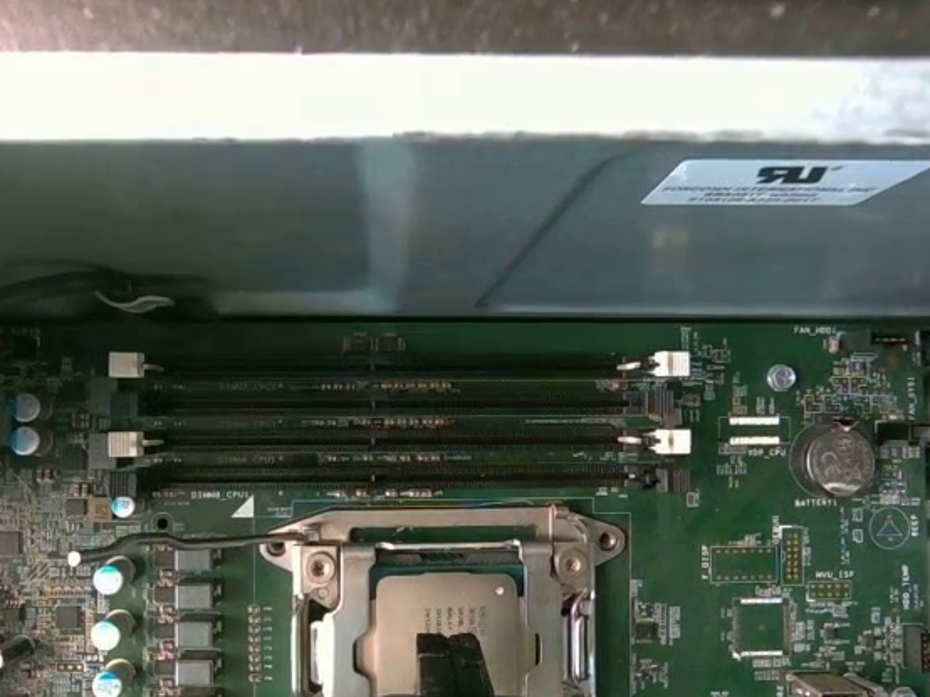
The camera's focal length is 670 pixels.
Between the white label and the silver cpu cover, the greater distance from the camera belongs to the silver cpu cover.
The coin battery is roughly 0.9 inches across.
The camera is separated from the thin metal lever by 7.1 inches.
